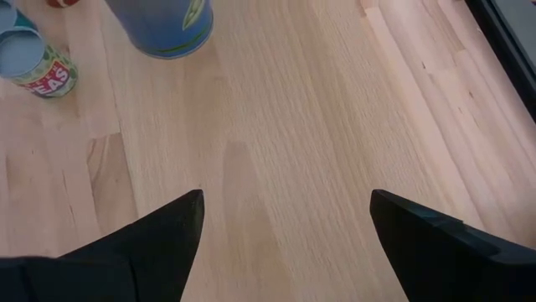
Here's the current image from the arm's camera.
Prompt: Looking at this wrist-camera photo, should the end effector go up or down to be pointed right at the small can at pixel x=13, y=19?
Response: Shift up, then it points at the small can at pixel x=13, y=19.

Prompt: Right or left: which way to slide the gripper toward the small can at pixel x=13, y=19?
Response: Should be left.

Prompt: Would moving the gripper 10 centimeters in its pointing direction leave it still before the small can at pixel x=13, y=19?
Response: yes

